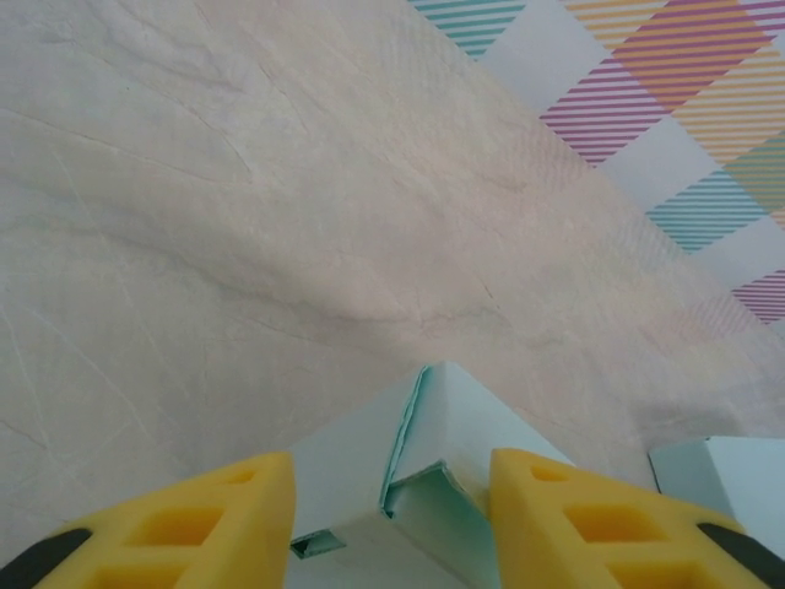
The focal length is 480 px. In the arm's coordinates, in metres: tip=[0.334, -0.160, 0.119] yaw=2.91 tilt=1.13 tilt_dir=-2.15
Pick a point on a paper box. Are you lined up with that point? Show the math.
Paper box: at (394, 475)
Where the gripper would land if lowered straight down: (351, 489)
Gap right in the picture: about 0.008 m
Gap up in the picture: about 0.003 m
Picture right, in the arm's axes = (cos(yaw), sin(yaw)) = (cos(2.91), sin(2.91)) = (-0.973, 0.230)
Picture up, in the arm's axes = (-sin(yaw), cos(yaw)) = (-0.230, -0.973)
Move = gap right * picture right + gap up * picture up = 0.008 * (-0.973, 0.230) + 0.003 * (-0.230, -0.973) = (-0.008, -0.001) m
Target = tip + move = (0.334, -0.160) + (-0.008, -0.001) = (0.326, -0.161) m
Length of the move = sqrt((-0.008)^2 + (-0.001)^2) = 0.008 m
Lined up (within 0.02 m)? 0.008 < 0.02, so yes
